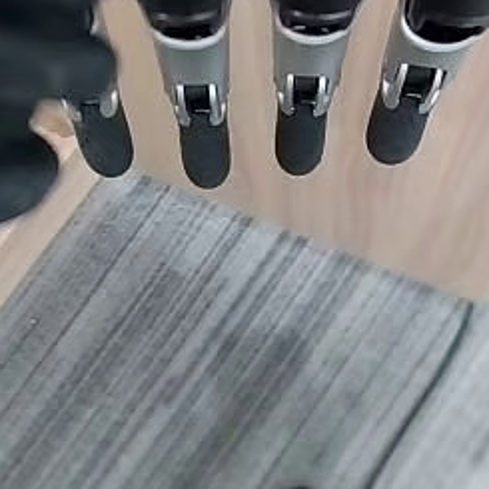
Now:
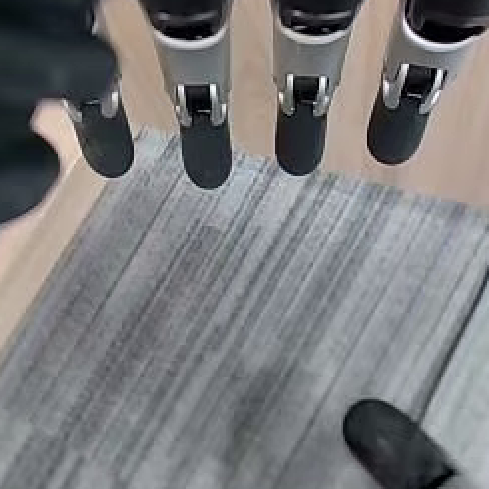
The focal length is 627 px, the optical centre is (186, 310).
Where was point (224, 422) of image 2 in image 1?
[168, 480]
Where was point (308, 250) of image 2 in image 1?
[273, 309]
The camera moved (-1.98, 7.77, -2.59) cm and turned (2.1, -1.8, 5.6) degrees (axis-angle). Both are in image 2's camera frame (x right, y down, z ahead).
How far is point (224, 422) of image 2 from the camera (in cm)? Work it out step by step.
In image 1: (168, 480)
Lens distortion: small
With the camera's turn undone = (168, 480) rotated by (-2.1, 1.8, -5.6) degrees = (206, 505)
Disparity in y = 505 - 422 = 83 px
Pixels from centre = 505 - 310 = 195 px
Depth = (focal length * move down - pixels from centre * move ahead) / disparity = (627 * 7.77 - 195 * (-2.59)) / 83 = (4871.79 - (-505.05)) / 83 = 5376.84 / 83 = 64.8 cm
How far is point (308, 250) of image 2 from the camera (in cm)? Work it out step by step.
In image 1: (273, 309)
Lens distortion: small
With the camera's turn undone = (273, 309) rotated by (-2.1, 1.8, -5.6) degrees = (294, 323)
Disparity in y = 323 - 250 = 73 px
Pixels from centre = 323 - 310 = 13 px
Depth = (focal length * move down - pixels from centre * move ahead) / disparity = (627 * 7.77 - 13 * (-2.59)) / 73 = (4871.79 - (-33.67)) / 73 = 4905.46 / 73 = 67.2 cm
